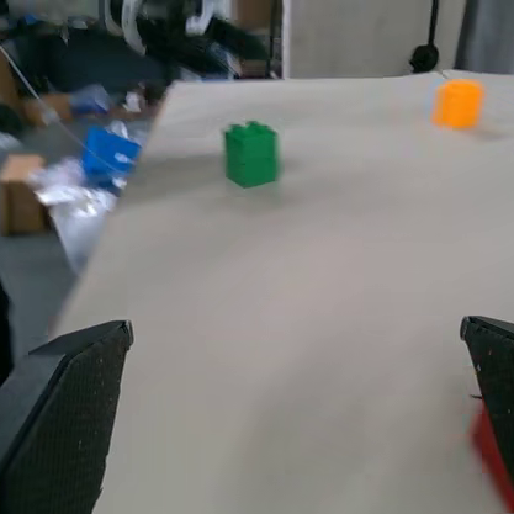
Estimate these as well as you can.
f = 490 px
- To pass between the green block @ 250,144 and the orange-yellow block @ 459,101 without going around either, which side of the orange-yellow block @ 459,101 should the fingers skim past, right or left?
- left
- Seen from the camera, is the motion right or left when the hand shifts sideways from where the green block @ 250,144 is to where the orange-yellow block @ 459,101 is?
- right
